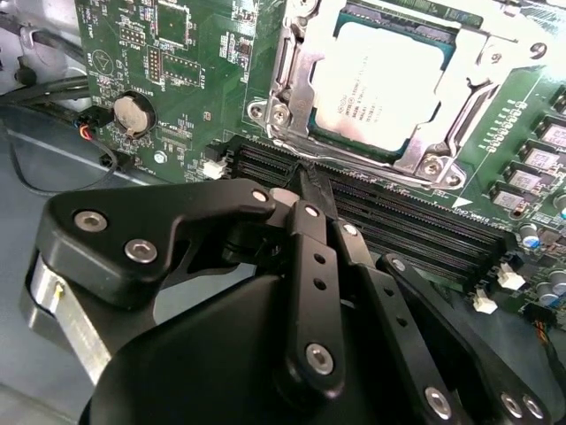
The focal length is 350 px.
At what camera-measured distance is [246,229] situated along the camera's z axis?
10.9cm

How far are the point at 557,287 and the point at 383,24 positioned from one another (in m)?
0.143

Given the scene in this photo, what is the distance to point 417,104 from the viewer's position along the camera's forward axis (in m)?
0.135

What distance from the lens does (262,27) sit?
0.143 meters

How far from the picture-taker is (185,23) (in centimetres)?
15.2

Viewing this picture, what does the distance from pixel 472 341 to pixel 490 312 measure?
0.089 m

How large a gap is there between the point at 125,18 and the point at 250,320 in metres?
0.155

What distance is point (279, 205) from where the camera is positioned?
4.95 inches

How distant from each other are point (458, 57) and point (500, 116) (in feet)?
0.103

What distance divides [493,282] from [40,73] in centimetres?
28.4

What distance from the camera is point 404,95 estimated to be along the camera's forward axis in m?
0.134

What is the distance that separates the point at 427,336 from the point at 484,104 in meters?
0.088

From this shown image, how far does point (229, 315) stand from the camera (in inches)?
2.92

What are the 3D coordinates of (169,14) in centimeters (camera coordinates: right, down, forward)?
(-4.9, -8.6, 15.2)

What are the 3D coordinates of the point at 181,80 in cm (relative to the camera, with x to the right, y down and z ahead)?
(-4.9, -6.3, 17.0)

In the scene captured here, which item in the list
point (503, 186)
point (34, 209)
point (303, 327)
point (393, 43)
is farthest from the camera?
point (34, 209)

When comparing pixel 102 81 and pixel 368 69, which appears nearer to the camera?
pixel 368 69

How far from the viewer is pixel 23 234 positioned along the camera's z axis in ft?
0.555

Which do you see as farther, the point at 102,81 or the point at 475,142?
the point at 102,81

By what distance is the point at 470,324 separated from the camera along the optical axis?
0.589 ft

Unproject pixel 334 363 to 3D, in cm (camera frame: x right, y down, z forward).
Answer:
(1.0, 2.9, 6.5)

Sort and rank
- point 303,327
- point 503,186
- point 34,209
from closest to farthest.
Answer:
point 303,327 < point 503,186 < point 34,209
